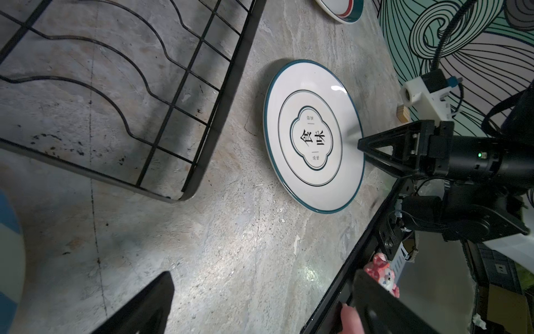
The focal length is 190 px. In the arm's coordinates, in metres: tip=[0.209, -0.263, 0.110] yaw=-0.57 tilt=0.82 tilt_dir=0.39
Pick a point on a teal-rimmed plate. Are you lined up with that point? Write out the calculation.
Teal-rimmed plate: pixel (312, 127)
Spot straight below the gripper: (206, 245)
Gap right in the image ≈ 0.148 m
Gap up in the image ≈ 0.142 m
Image right, in the arm's axes = (cos(yaw), sin(yaw)) = (cos(-0.57), sin(-0.57)) = (0.842, -0.540)
Image up, in the arm's axes = (-sin(yaw), cos(yaw)) = (0.540, 0.842)
Move = gap right * image right + gap up * image up = 0.148 * (0.842, -0.540) + 0.142 * (0.540, 0.842) = (0.201, 0.040) m
Target = tip + move = (0.209, -0.263) + (0.201, 0.040) = (0.410, -0.223) m
Length of the move = sqrt(0.201^2 + 0.040^2) = 0.205 m
Lined up (within 0.02 m)? 0.205 >= 0.02, so no
